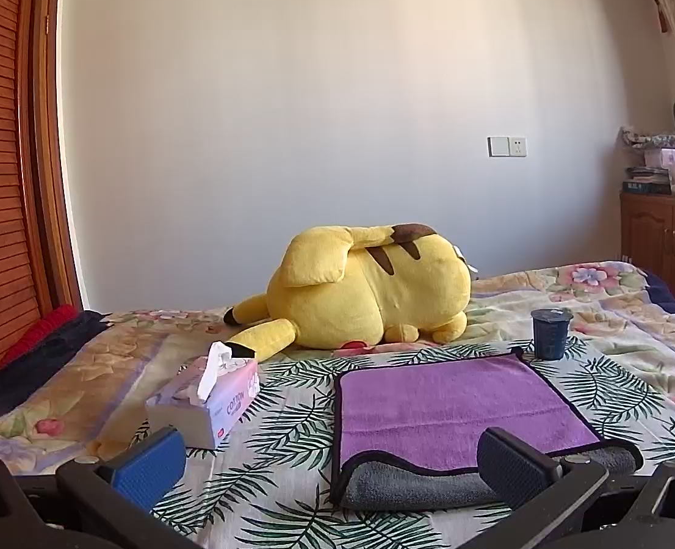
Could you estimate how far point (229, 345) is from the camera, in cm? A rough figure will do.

approx. 71 cm

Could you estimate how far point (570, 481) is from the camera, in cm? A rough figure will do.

approx. 8 cm

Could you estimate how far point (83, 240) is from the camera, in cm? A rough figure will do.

approx. 181 cm

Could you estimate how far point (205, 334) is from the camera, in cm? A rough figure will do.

approx. 93 cm

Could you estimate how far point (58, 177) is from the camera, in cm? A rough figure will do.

approx. 168 cm

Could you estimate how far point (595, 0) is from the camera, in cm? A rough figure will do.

approx. 161 cm

